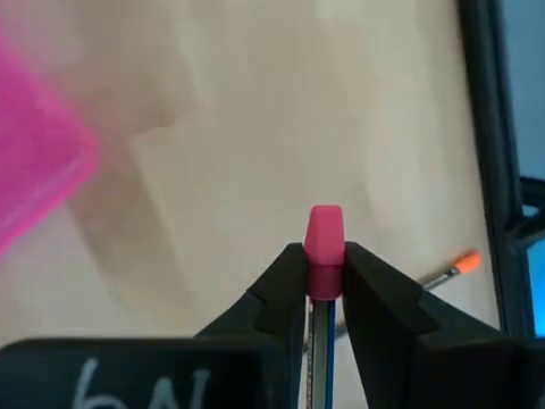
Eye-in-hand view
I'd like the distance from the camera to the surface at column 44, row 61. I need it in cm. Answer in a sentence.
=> From the viewpoint of this photo, the surface at column 44, row 61 is 20.1 cm away.
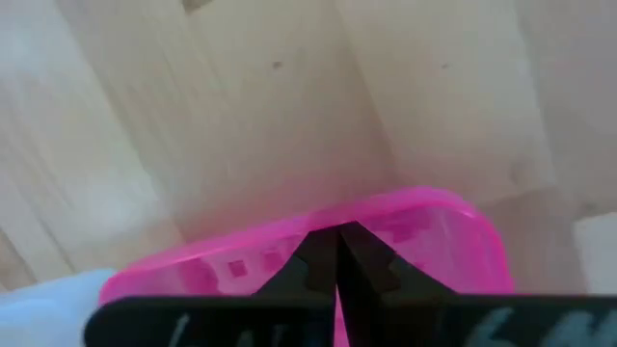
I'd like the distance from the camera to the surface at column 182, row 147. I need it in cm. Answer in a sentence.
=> From the viewpoint of this photo, the surface at column 182, row 147 is 12.2 cm away.
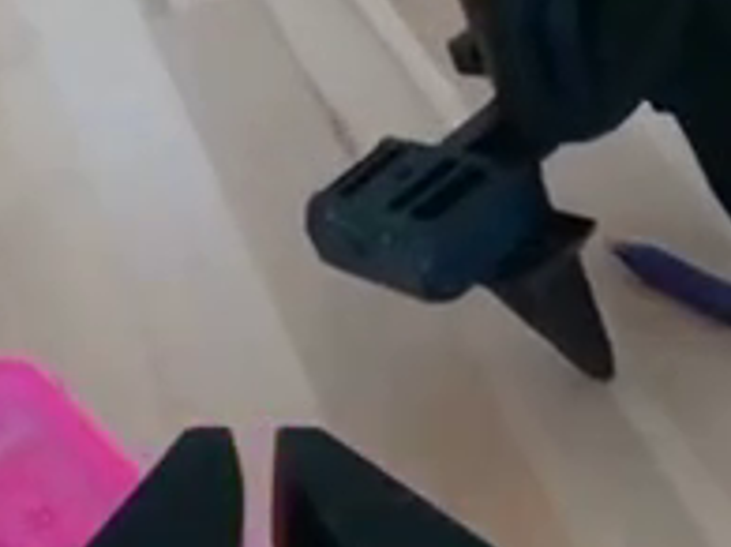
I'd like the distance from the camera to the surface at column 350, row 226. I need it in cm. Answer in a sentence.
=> From the viewpoint of this photo, the surface at column 350, row 226 is 32.0 cm away.
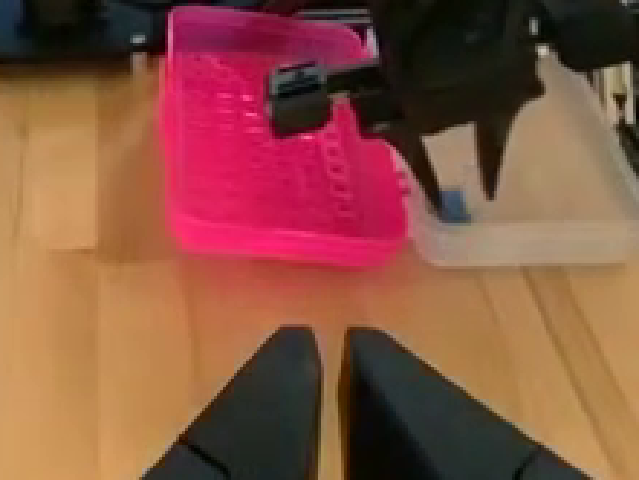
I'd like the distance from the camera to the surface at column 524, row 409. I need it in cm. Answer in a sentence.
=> From the viewpoint of this photo, the surface at column 524, row 409 is 47.1 cm away.
